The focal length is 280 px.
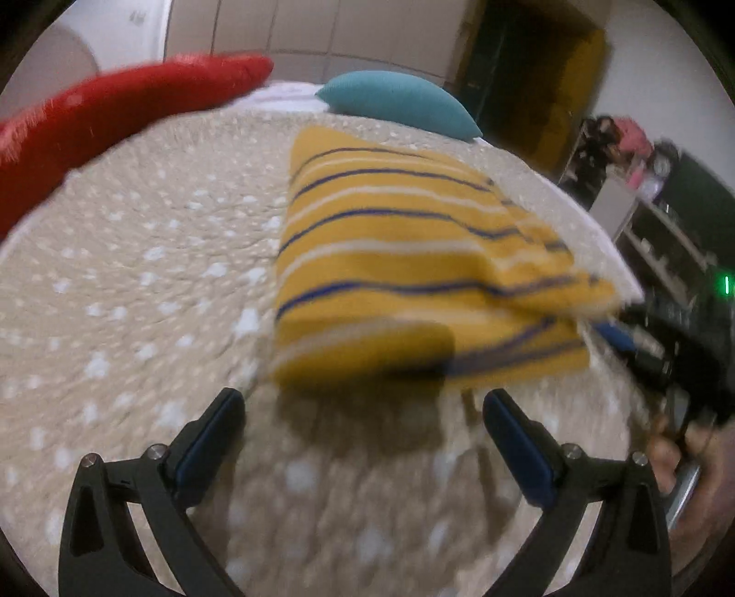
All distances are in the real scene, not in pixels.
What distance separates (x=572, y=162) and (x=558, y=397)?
2428 mm

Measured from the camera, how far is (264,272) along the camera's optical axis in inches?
7.19

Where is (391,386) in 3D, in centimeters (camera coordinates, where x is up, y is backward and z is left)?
(-3.9, -13.9, -1.4)

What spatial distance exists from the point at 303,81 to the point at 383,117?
1442 millimetres

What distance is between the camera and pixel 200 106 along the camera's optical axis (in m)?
0.470

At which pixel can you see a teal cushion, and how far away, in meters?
[404,104], 0.566 meters

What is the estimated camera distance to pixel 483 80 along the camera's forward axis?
1960 mm

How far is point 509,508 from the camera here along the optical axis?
0.333 feet

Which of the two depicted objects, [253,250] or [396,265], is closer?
[396,265]

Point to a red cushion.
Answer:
(106, 124)

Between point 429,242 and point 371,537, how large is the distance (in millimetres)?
143

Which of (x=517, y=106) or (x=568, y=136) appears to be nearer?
(x=568, y=136)

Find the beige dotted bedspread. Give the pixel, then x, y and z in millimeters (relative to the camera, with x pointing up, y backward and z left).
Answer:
[138, 276], at (24, -155, 161)

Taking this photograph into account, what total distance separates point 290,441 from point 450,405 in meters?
0.082

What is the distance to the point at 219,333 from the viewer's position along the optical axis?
143 millimetres

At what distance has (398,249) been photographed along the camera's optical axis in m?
0.138

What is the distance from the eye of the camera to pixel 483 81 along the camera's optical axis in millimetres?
1965

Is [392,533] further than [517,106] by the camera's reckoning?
No

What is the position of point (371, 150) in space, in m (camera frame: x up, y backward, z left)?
(0.125, -0.199, -0.007)

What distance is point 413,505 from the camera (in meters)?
0.100
